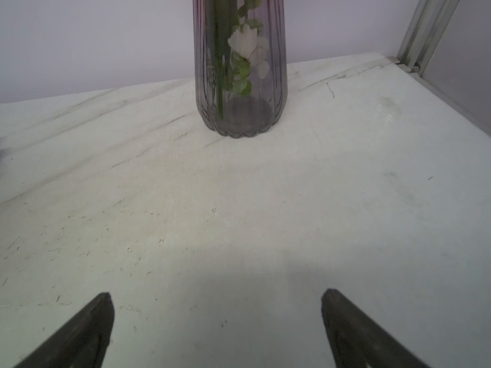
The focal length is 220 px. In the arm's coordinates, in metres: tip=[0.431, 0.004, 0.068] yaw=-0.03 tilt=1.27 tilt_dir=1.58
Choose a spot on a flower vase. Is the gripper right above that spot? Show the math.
Flower vase: pixel (239, 13)
Going straight down, the gripper lands at: (226, 335)
Error right in the image: about 0.025 m
Error up in the image: about 0.176 m
Image right, in the arm's axes = (cos(yaw), sin(yaw)) = (cos(-0.03), sin(-0.03)) = (1.000, -0.030)
Image up, in the arm's axes = (-sin(yaw), cos(yaw)) = (0.030, 1.000)
Move = error right * image right + error up * image up = 0.025 * (1.000, -0.030) + 0.176 * (0.030, 1.000) = (0.030, 0.175) m
New position = tip + move = (0.431, 0.004) + (0.030, 0.175) = (0.461, 0.179) m
Distance to move = sqrt(0.030^2 + 0.175^2) = 0.178 m
Lined up (within 0.02 m)? 0.178 >= 0.02, so no
